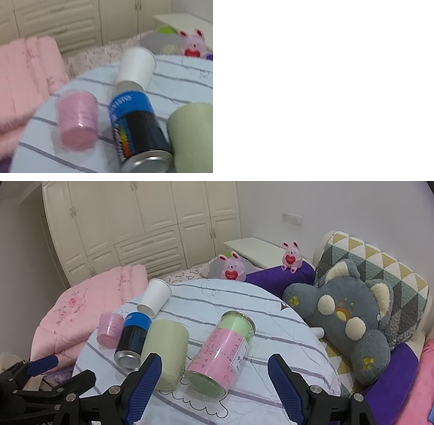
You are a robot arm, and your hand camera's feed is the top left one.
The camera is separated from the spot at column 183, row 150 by 20 cm.
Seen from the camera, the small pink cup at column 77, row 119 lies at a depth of 26 cm.
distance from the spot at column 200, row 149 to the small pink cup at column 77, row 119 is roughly 16 cm
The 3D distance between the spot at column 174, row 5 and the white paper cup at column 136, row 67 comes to 192 cm.
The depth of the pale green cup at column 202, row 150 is 18 cm.
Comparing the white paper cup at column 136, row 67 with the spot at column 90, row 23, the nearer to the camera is the white paper cup at column 136, row 67.
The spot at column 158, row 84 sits 39 cm from the camera.
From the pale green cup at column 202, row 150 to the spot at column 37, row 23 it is 186 cm.
